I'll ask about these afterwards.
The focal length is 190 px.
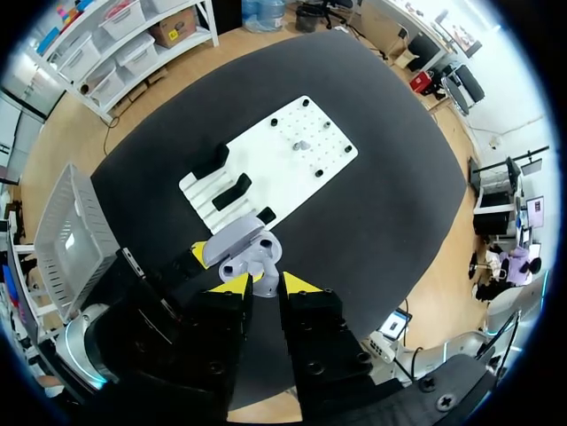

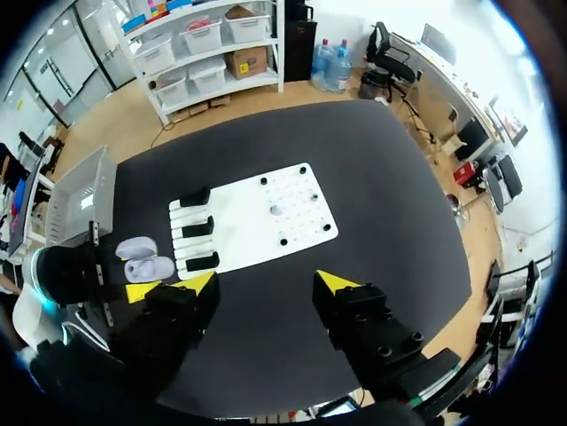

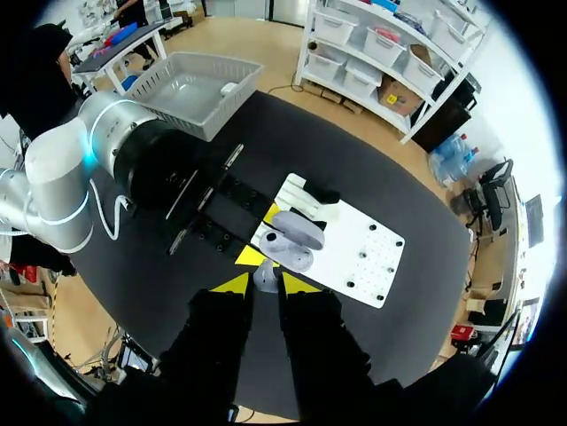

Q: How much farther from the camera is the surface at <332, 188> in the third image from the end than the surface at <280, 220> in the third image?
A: 0.168 m
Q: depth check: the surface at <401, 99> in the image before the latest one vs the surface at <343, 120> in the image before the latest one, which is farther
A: the surface at <401, 99> in the image before the latest one
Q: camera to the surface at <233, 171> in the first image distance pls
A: 0.301 m
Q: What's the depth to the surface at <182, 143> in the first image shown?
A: 0.306 m
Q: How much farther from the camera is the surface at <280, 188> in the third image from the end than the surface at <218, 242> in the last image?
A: 0.140 m
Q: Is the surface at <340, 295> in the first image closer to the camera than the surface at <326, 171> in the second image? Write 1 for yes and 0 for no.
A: 1
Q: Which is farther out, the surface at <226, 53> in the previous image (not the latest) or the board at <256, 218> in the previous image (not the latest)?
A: the surface at <226, 53> in the previous image (not the latest)
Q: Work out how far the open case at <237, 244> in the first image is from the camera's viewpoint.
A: 0.117 m
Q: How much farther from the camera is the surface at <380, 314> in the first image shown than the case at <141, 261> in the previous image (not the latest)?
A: 0.166 m
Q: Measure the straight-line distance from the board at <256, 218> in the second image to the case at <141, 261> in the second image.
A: 0.216 m
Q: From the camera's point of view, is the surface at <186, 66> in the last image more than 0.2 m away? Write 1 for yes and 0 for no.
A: 1
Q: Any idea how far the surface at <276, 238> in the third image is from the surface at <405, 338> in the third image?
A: 0.434 m
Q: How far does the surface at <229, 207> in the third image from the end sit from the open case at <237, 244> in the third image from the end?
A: 0.186 m
